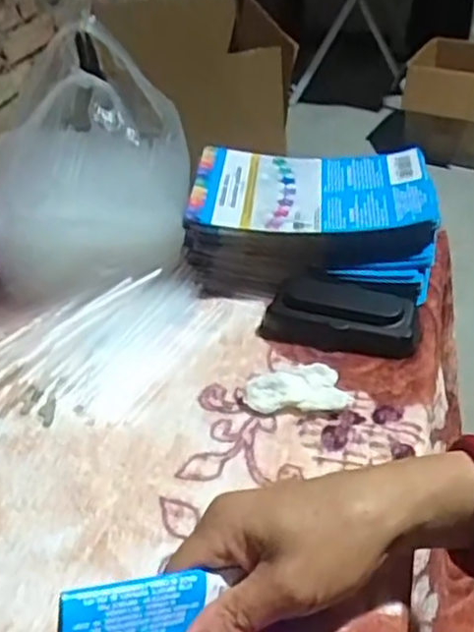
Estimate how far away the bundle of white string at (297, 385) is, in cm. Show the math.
Edges: (242, 402), (352, 396)
Physical size ≈ 7.1 cm
Apparent size = sqrt((352 - 242)^2 + (402 - 396)^2) = 110 px
Focal length ≈ 690 px
Depth = focal length * physical size / apparent size = 690 * 7.1 / 110 = 44.5 cm
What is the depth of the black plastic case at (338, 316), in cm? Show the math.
Edges: (267, 306), (419, 329)
Physical size ≈ 11.1 cm
Apparent size = sqrt((419 - 267)^2 + (329 - 306)^2) = 154 px
Depth = focal length * physical size / apparent size = 690 * 11.1 / 154 = 49.7 cm
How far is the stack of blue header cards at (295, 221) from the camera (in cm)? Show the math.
Edges: (183, 221), (440, 223)
Physical size ≈ 20.5 cm
Apparent size = sqrt((440 - 183)^2 + (223 - 221)^2) = 257 px
Depth = focal length * physical size / apparent size = 690 * 20.5 / 257 = 55.0 cm
